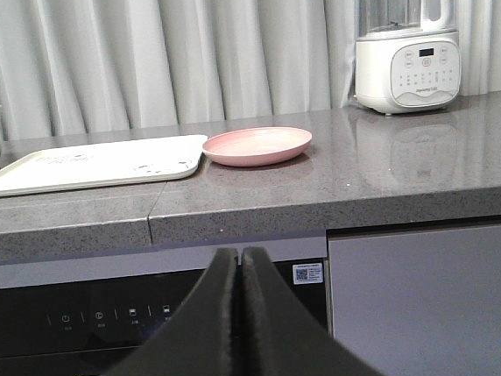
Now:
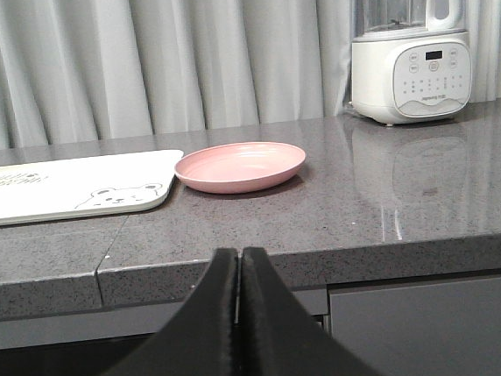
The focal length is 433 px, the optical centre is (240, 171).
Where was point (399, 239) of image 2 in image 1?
[382, 194]
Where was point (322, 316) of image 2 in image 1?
[323, 259]
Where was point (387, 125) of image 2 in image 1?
[386, 115]
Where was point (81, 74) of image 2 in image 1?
[116, 70]
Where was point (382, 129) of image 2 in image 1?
[381, 118]
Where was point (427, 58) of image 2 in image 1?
[421, 55]
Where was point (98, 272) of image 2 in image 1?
[149, 218]
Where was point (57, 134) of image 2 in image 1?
[93, 123]
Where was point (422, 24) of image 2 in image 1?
[418, 25]
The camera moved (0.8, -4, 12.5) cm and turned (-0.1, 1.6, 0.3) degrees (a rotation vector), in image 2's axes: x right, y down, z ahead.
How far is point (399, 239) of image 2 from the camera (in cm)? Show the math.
In image 1: (382, 194)
Lens distortion: small
Without the rotation = (382, 194) rotated by (0.1, -1.6, -0.3) degrees = (369, 192)
Shift in y = 192 - 239 = -47 px
Pixels from centre = 192 - 171 = 21 px
Depth = (focal length · move down - pixels from centre · move ahead) / shift = (433 · (-4) - 21 · 12.5) / (-47) = (-1732 - 262.5) / (-47) = -1994.5 / (-47) = 42.4 cm
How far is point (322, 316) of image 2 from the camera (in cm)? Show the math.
In image 1: (323, 259)
Lens distortion: small
Without the rotation = (323, 259) rotated by (0.1, -1.6, -0.3) degrees = (311, 257)
Shift in y = 257 - 316 = -59 px
Pixels from centre = 257 - 171 = 86 px
Depth = (focal length · move down - pixels from centre · move ahead) / shift = (433 · (-4) - 86 · 12.5) / (-59) = (-1732 - 1075) / (-59) = -2807 / (-59) = 47.6 cm
